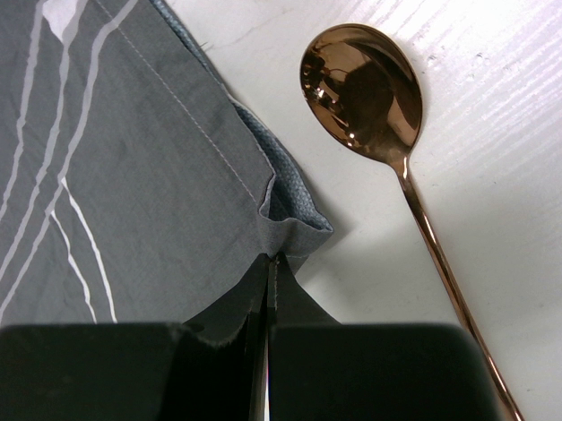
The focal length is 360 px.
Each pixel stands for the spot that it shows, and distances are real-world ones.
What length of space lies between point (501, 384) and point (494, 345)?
0.060 feet

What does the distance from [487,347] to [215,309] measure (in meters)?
0.127

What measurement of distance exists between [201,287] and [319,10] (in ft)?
0.533

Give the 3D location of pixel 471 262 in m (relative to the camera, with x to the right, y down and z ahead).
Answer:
(0.077, 0.021, 0.142)

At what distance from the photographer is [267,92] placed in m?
0.162

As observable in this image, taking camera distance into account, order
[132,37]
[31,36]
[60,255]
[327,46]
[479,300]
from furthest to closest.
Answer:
[60,255]
[31,36]
[132,37]
[479,300]
[327,46]

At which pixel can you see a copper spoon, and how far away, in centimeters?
[364, 90], 12.3 centimeters

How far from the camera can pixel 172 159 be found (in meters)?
0.195

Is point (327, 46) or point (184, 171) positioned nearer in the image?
point (327, 46)

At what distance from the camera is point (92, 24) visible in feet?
0.618

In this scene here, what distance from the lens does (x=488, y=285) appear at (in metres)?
0.141

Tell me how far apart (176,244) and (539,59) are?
19.4 centimetres

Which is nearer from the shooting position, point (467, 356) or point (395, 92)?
point (467, 356)

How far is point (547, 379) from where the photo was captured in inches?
5.56

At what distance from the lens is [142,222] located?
229 millimetres

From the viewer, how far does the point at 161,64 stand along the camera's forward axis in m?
0.177

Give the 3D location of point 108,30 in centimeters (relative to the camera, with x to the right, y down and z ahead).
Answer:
(-9.0, -9.4, 18.4)

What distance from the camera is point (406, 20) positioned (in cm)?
12.6
